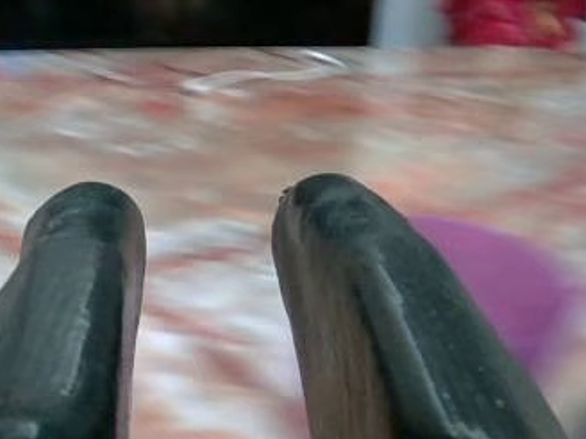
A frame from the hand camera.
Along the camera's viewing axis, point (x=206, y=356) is 30 cm out.
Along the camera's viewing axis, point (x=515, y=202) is 50 cm out.
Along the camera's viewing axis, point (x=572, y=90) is 87 cm out.
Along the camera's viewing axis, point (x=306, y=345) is 9 cm out.
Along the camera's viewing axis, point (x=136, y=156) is 52 cm out.
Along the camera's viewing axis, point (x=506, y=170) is 55 cm out.
